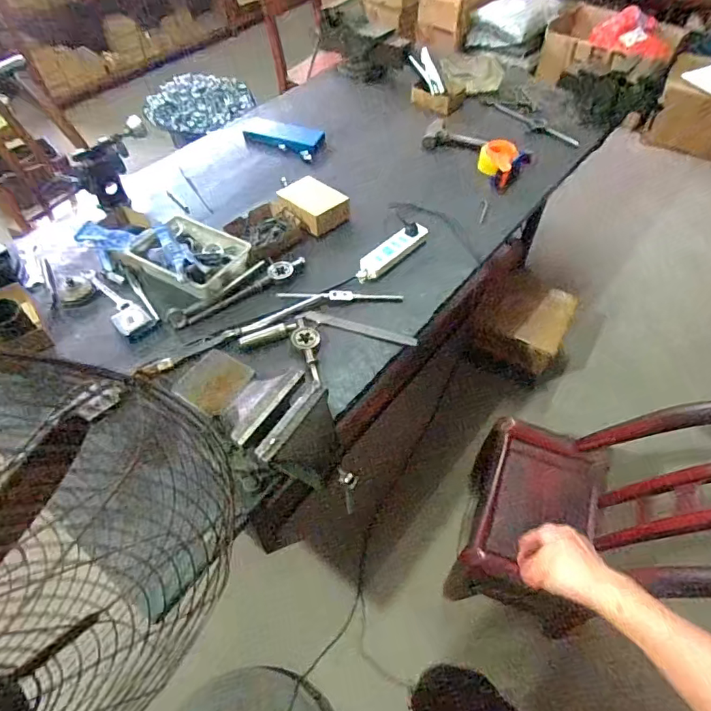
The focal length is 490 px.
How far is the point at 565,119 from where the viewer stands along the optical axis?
1598 mm

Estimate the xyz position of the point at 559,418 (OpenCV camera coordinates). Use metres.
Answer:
(0.676, 0.209, 1.618)

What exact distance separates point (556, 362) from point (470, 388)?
286 millimetres

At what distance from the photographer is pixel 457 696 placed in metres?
0.715

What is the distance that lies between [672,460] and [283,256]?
49.59 inches

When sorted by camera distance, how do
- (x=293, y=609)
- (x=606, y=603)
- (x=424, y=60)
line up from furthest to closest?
1. (x=424, y=60)
2. (x=293, y=609)
3. (x=606, y=603)

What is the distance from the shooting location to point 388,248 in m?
1.186

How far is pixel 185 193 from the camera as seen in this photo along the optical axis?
1.391 metres

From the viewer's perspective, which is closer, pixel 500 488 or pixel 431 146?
pixel 500 488

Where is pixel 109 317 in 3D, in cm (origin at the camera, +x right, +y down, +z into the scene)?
(-55.2, -8.6, 109.5)

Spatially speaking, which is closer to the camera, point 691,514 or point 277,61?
point 691,514

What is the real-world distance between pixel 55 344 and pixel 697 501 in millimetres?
1350

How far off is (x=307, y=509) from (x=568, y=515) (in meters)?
0.666

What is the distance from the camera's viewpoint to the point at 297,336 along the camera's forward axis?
1.028 m

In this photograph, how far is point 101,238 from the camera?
118.6 centimetres

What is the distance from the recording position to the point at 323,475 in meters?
1.382

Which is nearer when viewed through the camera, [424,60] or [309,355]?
[309,355]

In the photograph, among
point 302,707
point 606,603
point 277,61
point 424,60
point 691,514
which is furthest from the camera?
point 277,61

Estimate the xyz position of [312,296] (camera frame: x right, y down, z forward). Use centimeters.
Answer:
(-9.7, -13.4, 111.1)

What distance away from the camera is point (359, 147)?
1.491 m

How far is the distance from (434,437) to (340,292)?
580mm

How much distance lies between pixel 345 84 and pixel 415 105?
264 millimetres

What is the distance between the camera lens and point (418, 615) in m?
1.302
